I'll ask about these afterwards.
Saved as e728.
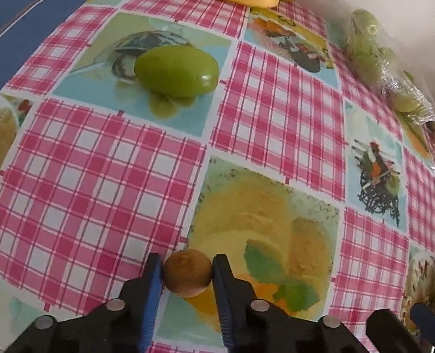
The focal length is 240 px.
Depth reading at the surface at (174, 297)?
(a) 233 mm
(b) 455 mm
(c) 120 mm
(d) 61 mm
(c) 120 mm

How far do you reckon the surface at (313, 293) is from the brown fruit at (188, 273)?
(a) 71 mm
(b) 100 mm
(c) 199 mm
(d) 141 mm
(b) 100 mm

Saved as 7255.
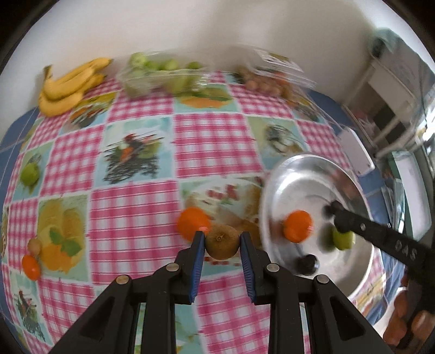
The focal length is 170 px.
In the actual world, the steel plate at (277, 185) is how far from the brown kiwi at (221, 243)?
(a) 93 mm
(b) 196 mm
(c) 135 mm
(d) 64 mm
(c) 135 mm

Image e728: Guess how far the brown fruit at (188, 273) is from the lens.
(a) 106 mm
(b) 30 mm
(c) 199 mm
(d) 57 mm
(a) 106 mm

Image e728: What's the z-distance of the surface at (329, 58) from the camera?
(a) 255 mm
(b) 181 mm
(a) 255 mm

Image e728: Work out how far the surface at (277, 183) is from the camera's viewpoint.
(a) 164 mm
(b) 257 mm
(a) 164 mm

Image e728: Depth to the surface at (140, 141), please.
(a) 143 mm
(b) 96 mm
(a) 143 mm

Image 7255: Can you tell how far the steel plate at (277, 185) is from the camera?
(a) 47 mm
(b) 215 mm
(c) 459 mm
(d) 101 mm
(b) 215 mm

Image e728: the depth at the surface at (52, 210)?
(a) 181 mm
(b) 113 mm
(b) 113 mm

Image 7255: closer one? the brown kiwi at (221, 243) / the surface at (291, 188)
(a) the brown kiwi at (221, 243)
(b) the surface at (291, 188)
(a) the brown kiwi at (221, 243)

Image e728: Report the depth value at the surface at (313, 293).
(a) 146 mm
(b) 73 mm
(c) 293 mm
(a) 146 mm

